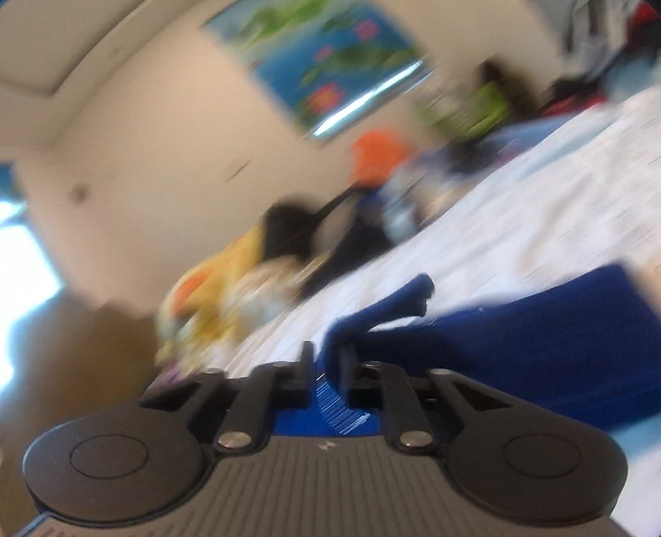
<question>Taking 0.5 m as the threshold, is the spot at pixel <317, 248> beyond it from the camera?
A: Yes
B: No</question>
<answer>A</answer>
<question>Depth reading at the spot at pixel <243, 274>?
A: 1.0 m
B: 1.4 m</question>
<answer>A</answer>
<question>How far do you reckon the spot at pixel <205, 160> is from the spot at pixel <243, 274>?
A: 0.8 m
B: 0.4 m
C: 1.6 m
D: 3.2 m</question>
<answer>C</answer>
<question>Depth order question: does the spot at pixel <556, 176> come after the spot at pixel <268, 191> going away from the camera?
A: Yes
B: No</question>
<answer>B</answer>
<question>Does the spot at pixel <259, 156> sit beyond the 4 m mark from the camera?
A: Yes
B: No</question>
<answer>B</answer>
<question>Work out how far the spot at pixel <516, 116> is from the camera's viewpoint.
A: 1.8 m
B: 1.1 m</question>
<answer>A</answer>
